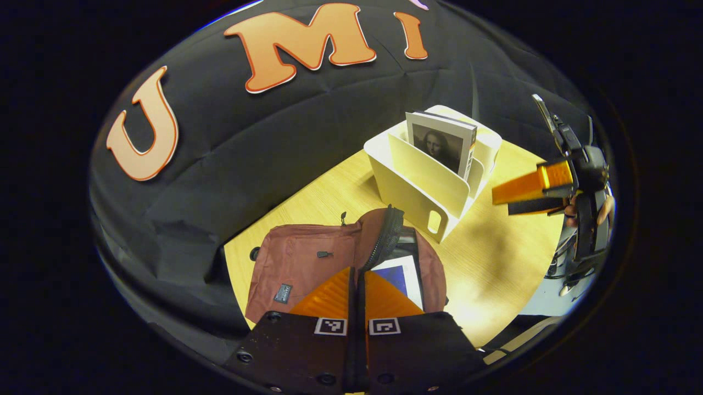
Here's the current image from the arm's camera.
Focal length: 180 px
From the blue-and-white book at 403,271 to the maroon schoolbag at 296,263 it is 8 inches.
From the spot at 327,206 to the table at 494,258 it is 19 inches.
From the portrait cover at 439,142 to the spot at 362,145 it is 14 inches.
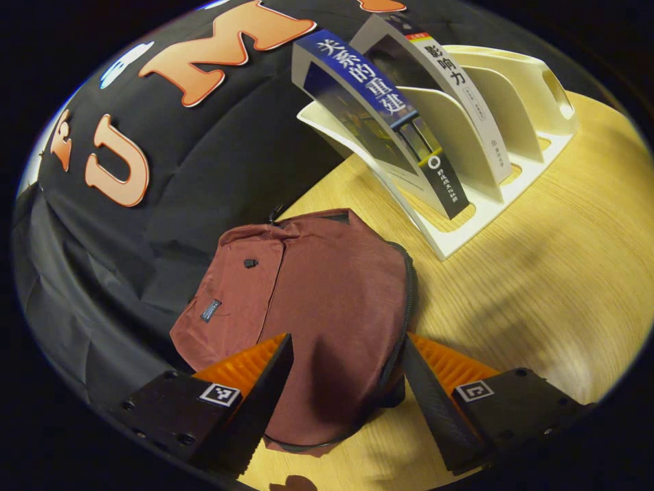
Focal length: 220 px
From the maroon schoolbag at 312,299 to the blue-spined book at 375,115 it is 8 inches.
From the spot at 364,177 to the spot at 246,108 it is 12 inches.
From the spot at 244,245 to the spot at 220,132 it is 12 inches.
